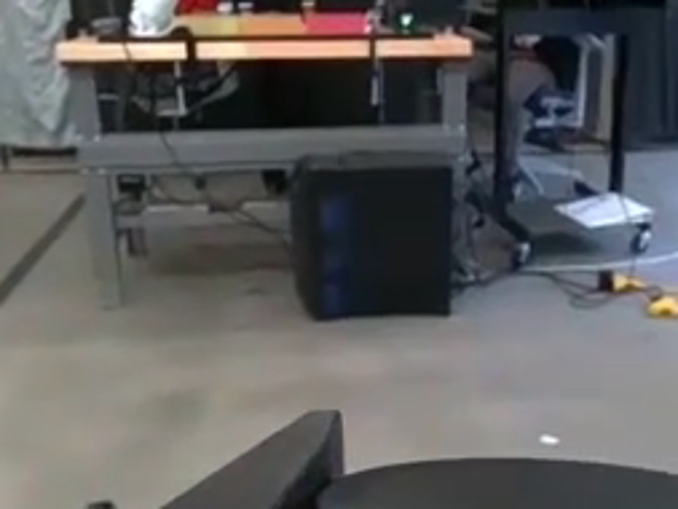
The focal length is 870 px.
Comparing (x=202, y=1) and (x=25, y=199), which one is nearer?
(x=202, y=1)

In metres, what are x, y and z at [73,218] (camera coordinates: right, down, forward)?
(-1.121, -0.148, 3.880)

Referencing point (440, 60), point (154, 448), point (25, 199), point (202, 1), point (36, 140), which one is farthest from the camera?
point (36, 140)

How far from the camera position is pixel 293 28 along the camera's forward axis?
2.72 metres

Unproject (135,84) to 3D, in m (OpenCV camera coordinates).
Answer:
(-0.643, -0.542, 2.913)

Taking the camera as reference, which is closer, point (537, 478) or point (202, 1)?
point (537, 478)

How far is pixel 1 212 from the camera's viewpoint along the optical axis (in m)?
4.00

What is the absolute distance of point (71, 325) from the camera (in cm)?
277.1

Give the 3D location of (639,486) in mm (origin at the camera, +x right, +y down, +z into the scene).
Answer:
(32, 25, 89)

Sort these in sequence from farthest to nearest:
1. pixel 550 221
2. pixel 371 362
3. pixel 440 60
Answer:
pixel 550 221
pixel 440 60
pixel 371 362

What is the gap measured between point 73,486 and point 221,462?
31.1 cm

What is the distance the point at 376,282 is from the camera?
2689 millimetres

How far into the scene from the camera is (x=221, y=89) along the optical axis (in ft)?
9.69

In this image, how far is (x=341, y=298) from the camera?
2686 millimetres

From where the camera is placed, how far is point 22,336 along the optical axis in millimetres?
2694

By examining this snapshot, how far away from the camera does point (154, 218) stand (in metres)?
3.05

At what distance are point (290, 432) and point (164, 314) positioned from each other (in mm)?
2770

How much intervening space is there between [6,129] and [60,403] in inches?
118.16

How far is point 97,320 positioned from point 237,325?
1.442ft

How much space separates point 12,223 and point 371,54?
6.302ft

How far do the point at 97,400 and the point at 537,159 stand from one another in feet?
7.48

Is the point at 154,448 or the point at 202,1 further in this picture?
the point at 202,1

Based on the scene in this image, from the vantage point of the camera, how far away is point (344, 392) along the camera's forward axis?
2255 millimetres
